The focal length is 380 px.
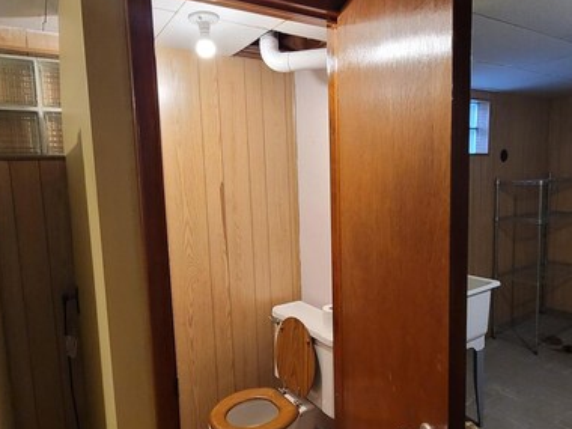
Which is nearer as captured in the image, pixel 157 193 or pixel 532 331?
pixel 157 193

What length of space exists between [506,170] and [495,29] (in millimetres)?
2085

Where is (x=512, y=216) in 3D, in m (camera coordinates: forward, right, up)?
(3.73, 2.17, -0.01)

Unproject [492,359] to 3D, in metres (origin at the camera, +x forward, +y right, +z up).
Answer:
(3.19, 1.70, -1.20)

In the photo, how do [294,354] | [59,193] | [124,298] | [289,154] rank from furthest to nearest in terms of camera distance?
[289,154] > [294,354] > [59,193] > [124,298]

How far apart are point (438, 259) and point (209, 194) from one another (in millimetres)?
1494

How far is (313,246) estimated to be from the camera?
2.28 metres

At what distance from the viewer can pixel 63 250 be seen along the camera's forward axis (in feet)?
5.34

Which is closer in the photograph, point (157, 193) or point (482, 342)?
point (157, 193)

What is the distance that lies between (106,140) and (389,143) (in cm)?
70

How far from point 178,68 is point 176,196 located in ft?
2.17

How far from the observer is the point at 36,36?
169cm

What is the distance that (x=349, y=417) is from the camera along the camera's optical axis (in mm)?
1277

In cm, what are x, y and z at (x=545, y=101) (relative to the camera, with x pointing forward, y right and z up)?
(396, 263, 115)

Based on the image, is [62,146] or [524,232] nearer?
[62,146]

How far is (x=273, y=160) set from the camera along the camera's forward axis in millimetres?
2266

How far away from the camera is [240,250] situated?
7.16 ft

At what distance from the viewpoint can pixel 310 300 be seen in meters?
2.34

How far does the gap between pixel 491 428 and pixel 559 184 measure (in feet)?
9.23

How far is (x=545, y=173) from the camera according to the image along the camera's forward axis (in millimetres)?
4027

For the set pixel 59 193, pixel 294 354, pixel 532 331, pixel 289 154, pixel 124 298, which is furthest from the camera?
pixel 532 331

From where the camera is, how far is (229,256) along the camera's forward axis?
2148mm

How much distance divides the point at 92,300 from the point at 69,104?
0.68m
